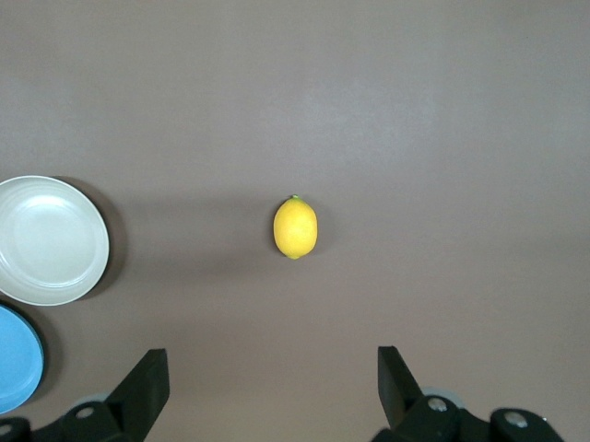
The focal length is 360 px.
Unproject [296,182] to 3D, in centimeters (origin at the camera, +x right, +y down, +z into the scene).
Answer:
(-0.1, -6.1, 54.5)

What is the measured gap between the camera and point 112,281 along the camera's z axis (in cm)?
56.3

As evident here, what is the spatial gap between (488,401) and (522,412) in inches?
25.52

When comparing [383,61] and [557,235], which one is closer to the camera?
[383,61]

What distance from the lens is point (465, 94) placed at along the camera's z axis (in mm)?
529

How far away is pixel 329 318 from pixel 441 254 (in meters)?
0.208

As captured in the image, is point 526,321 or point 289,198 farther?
point 526,321

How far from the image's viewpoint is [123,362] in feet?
1.927

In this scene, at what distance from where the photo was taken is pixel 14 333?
1.834 feet

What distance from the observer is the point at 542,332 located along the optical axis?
602mm

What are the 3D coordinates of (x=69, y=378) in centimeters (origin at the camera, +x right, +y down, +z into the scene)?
(-38.0, 26.2, 58.9)

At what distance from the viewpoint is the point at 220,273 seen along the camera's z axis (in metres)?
0.566

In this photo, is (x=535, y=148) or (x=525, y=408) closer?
(x=535, y=148)

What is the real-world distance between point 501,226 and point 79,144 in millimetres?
661

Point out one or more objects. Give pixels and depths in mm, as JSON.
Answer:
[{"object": "beige-pink plate", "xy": [46, 239], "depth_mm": 536}, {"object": "yellow lemon", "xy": [295, 228], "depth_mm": 495}, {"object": "blue plate", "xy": [14, 360], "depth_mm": 568}]

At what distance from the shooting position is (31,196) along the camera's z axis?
52.2 centimetres

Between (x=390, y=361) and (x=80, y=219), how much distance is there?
0.542m

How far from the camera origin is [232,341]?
0.587m
